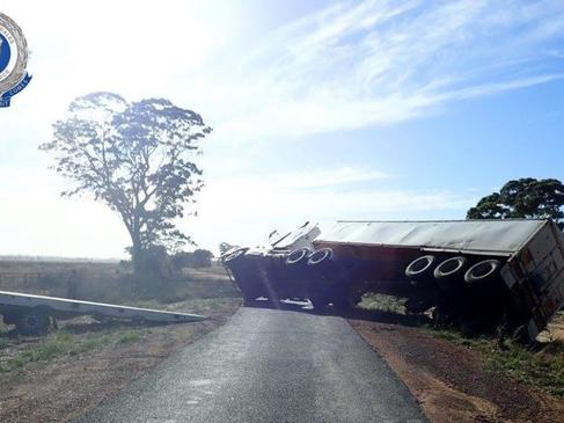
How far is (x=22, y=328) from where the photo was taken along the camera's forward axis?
16.4 meters

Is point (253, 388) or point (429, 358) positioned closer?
point (253, 388)

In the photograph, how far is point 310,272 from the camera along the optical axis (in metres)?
21.3

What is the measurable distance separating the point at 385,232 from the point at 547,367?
10.9 m

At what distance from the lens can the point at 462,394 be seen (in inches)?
326

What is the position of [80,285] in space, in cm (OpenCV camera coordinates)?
(-1012, 373, 2952)

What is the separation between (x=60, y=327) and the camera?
17400 millimetres

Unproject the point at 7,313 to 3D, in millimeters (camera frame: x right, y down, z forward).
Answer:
(-7622, 2837, 16422)

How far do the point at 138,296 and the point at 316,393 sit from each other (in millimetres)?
22356

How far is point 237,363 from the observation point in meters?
10.1

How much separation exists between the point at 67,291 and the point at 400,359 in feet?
71.3

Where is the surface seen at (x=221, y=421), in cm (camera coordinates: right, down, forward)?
(-68, 239, 660)

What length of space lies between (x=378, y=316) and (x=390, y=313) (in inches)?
45.7

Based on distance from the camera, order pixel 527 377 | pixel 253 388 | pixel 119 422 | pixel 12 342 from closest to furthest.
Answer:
pixel 119 422 < pixel 253 388 < pixel 527 377 < pixel 12 342

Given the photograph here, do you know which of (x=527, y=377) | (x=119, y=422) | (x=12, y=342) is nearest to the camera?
(x=119, y=422)

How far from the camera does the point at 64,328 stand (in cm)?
1708

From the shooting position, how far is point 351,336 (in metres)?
13.5

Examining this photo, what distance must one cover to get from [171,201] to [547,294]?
3116cm

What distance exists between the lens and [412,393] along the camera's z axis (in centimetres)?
809

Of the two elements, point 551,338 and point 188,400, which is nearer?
point 188,400

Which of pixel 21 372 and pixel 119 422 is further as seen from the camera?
pixel 21 372

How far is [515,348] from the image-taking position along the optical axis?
39.8ft

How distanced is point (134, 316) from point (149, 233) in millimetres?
24548
